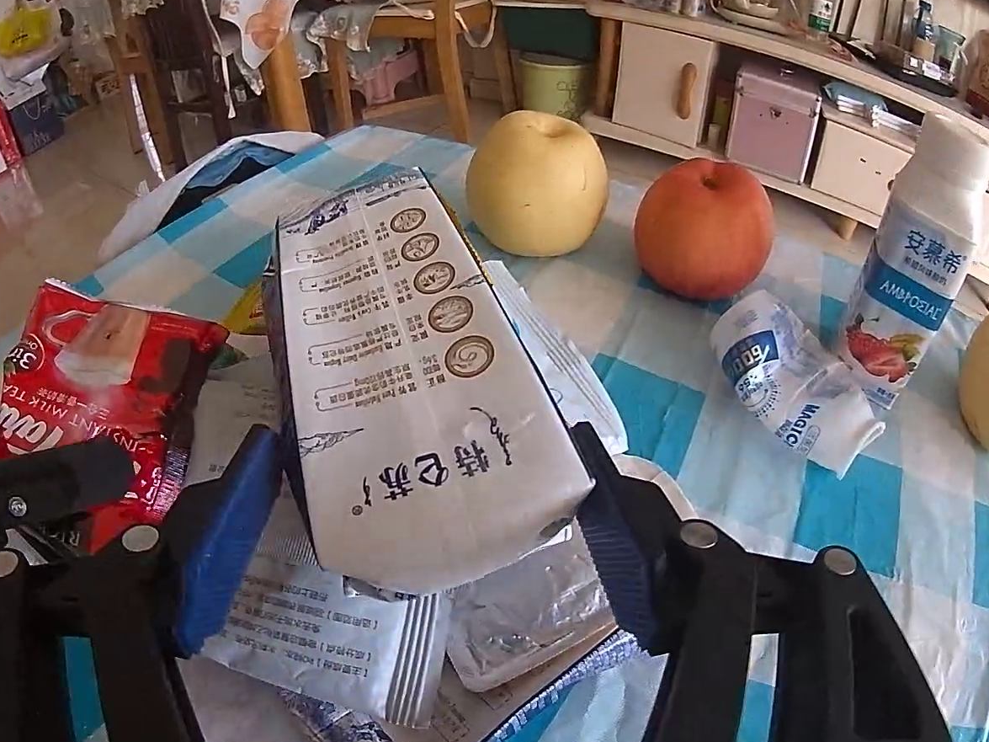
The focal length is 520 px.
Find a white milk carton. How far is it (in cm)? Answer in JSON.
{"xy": [434, 464], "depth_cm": 9.5}
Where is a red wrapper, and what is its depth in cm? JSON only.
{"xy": [88, 369], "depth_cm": 13.5}
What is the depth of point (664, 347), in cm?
22.6
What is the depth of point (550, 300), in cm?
25.9
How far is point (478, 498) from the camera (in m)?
0.090
